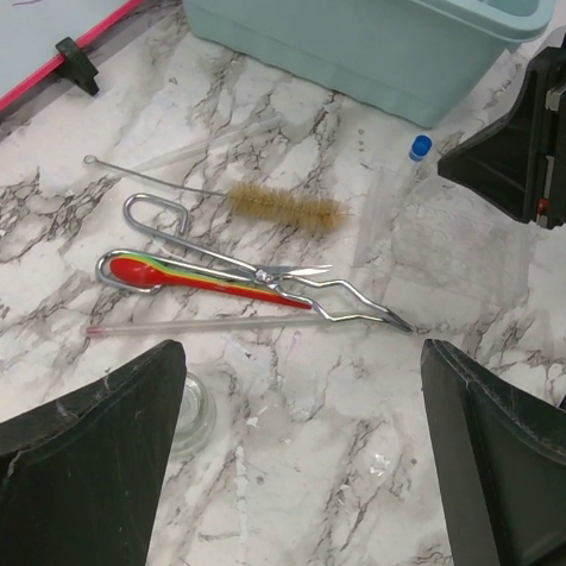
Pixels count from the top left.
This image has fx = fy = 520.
**Question:** Compute the distance between the fingertips and the metal tweezers at (268, 277). Answer in meters. Reply in plain English.
**Answer:** Straight-line range from the fingertips to the metal tweezers at (268, 277): 0.238 m.

**Question:** Depth to the teal bin at (397, 49), please. Answer in meters. Use a full sentence.
**Answer:** In camera coordinates, the teal bin at (397, 49) has a depth of 0.388 m.

**Question:** How far across, left or right, is the teal bin at (397, 49) from the jaws in meters? Use a full sentence.
**Answer:** The side offset from the fingertips to the teal bin at (397, 49) works out to 0.061 m right.

